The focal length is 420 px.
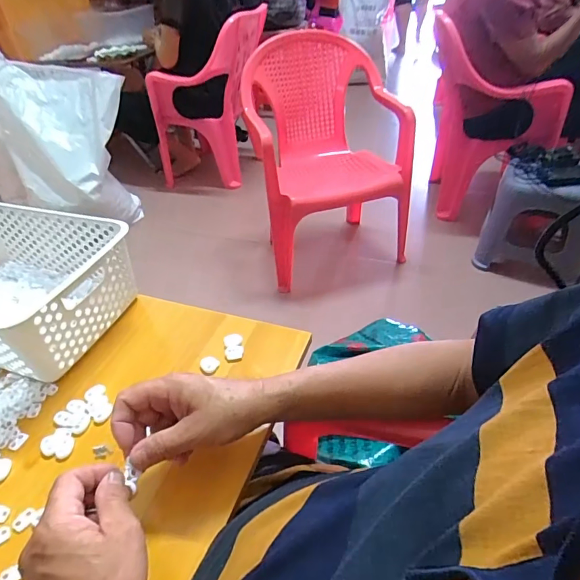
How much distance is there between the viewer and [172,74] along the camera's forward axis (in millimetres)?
1700

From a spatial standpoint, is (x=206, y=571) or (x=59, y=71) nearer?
(x=206, y=571)

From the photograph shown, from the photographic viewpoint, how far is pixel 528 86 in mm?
1322

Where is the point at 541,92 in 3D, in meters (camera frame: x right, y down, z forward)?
(0.763, -0.597, 1.287)

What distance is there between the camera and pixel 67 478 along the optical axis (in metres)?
0.32

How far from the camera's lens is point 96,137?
1.50m

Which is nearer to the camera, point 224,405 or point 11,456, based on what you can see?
point 224,405

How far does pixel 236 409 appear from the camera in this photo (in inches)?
14.52

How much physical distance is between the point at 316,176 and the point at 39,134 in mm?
962

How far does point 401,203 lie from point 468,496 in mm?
1220

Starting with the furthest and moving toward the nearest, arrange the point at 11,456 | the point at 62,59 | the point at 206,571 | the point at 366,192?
1. the point at 62,59
2. the point at 366,192
3. the point at 11,456
4. the point at 206,571

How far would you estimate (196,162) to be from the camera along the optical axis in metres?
2.16

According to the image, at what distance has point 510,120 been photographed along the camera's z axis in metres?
1.36

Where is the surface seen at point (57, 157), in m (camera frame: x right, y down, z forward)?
(-0.805, -0.461, 1.474)

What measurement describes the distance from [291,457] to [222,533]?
0.15 meters

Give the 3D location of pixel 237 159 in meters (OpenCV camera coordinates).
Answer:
(-0.273, -0.682, 2.215)

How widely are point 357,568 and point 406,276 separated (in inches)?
47.75

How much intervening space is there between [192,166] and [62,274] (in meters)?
1.65

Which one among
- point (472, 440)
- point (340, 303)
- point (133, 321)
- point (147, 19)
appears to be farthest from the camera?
point (147, 19)

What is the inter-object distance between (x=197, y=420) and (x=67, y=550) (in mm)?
120

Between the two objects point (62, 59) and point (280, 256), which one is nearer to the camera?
point (280, 256)

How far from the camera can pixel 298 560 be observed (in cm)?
26.2

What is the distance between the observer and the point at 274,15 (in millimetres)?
2161
